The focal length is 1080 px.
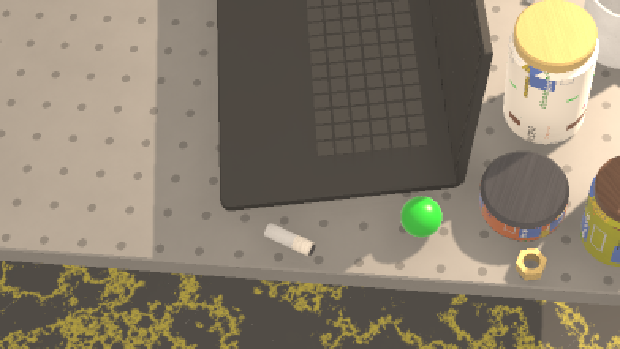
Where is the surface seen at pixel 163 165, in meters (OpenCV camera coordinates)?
(-0.150, -0.010, 1.121)

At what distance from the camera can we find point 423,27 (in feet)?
3.801

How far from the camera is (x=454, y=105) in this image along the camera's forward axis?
40.91 inches

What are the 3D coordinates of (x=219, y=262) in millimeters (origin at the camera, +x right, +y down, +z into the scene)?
(-88, 86, 1061)

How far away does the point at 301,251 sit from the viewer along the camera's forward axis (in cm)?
104.8

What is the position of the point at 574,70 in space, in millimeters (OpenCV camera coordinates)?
(243, -95, 979)

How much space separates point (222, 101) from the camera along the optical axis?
3.733 feet

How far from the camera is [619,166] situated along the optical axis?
3.123ft

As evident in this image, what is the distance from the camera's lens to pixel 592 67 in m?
0.990

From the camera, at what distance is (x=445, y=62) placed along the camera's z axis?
1.083m

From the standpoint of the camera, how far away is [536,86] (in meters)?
0.997

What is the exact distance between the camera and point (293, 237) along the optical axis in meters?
1.050
